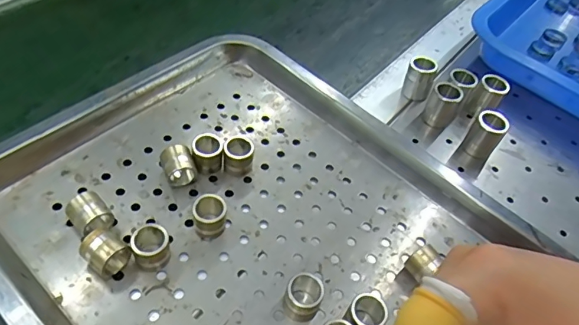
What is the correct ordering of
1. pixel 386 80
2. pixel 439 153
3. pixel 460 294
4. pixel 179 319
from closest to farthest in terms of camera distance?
pixel 460 294, pixel 179 319, pixel 439 153, pixel 386 80

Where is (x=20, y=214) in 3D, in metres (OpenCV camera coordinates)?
(-0.161, 0.031, 0.280)

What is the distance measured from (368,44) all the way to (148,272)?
30.1cm

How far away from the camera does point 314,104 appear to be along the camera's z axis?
35.9 cm

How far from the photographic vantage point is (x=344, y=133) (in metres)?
0.35

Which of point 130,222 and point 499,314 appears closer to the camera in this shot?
point 499,314

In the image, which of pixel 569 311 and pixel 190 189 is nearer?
pixel 569 311

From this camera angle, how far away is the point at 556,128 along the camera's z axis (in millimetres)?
402

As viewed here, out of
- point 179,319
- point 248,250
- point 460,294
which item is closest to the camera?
point 460,294

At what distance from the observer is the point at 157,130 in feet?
1.10

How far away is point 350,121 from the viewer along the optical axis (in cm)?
34.8

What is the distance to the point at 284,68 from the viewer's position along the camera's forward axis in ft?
1.22

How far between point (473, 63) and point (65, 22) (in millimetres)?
390

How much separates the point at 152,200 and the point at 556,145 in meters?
0.32

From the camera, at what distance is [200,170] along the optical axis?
0.31 metres

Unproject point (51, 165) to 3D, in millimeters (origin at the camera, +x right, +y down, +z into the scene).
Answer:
(-156, 2, 304)

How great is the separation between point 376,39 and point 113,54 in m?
0.25

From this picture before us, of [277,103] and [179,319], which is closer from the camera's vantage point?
[179,319]

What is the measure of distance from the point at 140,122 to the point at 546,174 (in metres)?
0.31

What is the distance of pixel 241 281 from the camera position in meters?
0.27

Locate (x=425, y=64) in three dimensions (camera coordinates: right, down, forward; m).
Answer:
(0.113, -0.082, 0.385)

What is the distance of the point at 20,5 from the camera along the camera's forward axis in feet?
1.41

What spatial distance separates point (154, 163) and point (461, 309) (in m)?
0.22
